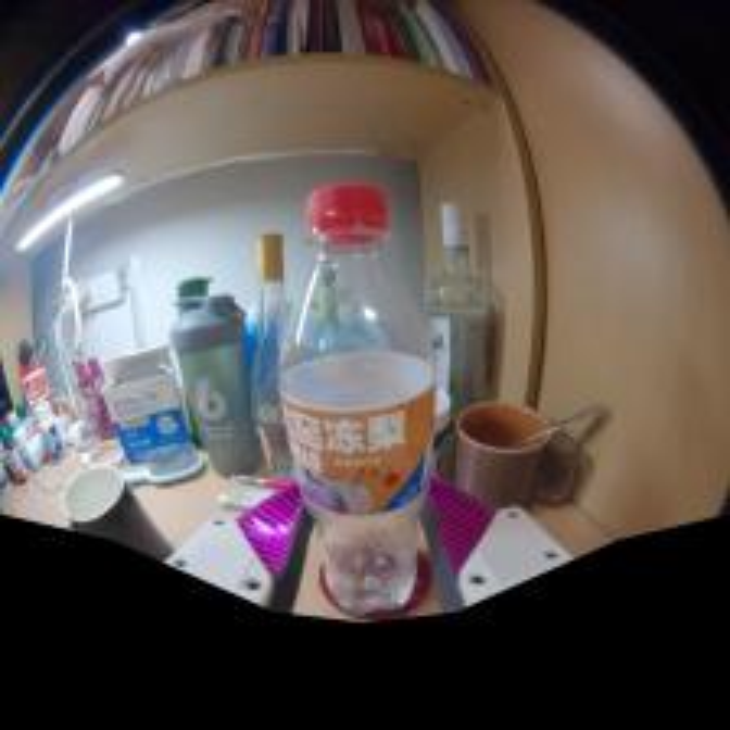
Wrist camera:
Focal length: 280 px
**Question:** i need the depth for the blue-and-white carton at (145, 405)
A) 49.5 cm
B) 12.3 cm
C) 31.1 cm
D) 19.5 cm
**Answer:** C) 31.1 cm

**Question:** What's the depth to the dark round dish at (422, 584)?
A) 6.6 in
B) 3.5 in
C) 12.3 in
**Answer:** A) 6.6 in

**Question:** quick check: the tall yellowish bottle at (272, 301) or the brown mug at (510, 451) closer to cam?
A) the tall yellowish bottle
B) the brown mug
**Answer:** B) the brown mug

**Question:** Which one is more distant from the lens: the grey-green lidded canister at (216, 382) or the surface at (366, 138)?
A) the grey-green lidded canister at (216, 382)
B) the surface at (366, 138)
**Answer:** B) the surface at (366, 138)

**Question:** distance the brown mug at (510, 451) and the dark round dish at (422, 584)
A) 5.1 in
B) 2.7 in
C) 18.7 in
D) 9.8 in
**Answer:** A) 5.1 in

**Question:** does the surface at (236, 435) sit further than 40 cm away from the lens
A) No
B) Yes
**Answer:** A) No

